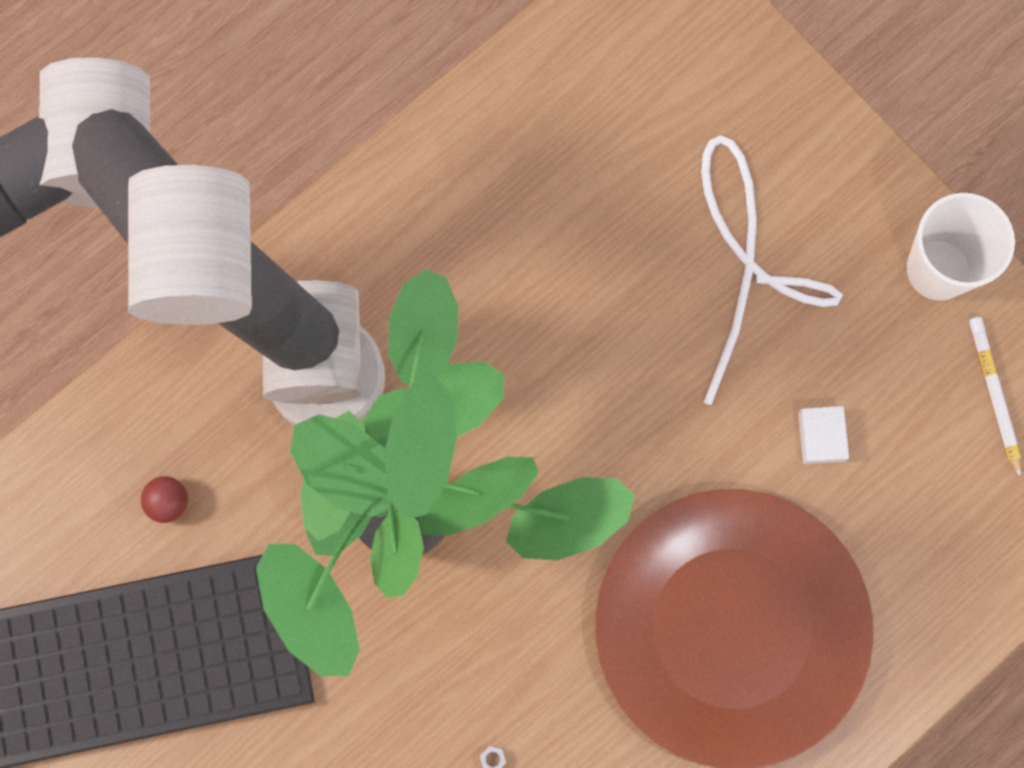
Operator: Say the depth of the cup at (x=959, y=246).
Robot: 1.6 m
Operator: Tell me how far into the scene the ball at (x=164, y=499) sits, measured from the camera.
Robot: 1.5 m
Operator: I want to know how far the keyboard at (x=141, y=662) is from the camera.
Robot: 1.5 m
Operator: What is the distance between the camera and pixel (x=322, y=107)?
Robot: 2.5 m
